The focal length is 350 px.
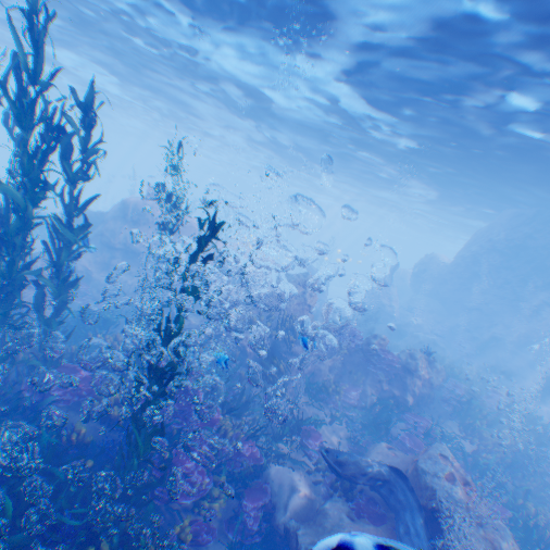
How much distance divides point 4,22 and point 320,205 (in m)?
44.4

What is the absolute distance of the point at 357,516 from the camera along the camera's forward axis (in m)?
8.00

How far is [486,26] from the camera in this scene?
9.28 meters

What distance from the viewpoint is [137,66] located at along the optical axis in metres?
22.4

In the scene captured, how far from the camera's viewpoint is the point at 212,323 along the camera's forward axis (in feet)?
47.3

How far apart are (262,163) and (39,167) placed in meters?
35.9

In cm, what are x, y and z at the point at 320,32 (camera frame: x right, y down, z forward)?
(151, -797, 1209)

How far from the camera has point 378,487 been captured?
8407 millimetres

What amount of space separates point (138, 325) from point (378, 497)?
7.89 metres

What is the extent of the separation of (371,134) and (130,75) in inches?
659

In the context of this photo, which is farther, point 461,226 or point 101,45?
point 461,226

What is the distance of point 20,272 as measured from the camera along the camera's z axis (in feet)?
26.2

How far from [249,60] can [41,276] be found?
12.9m

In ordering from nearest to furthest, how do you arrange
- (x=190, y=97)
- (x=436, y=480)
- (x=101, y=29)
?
1. (x=436, y=480)
2. (x=101, y=29)
3. (x=190, y=97)

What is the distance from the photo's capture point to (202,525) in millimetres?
7331

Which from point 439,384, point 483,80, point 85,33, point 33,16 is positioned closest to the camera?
point 33,16

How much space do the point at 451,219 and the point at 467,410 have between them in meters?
27.1

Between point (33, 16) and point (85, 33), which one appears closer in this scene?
point (33, 16)

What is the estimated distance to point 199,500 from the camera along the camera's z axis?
7.78 m

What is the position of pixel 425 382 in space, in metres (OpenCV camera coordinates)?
(6.18, 4.43, 13.83)

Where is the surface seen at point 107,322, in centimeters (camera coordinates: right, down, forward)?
(-684, 199, 1426)

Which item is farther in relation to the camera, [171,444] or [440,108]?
[440,108]

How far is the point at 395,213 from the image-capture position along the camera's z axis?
148 feet
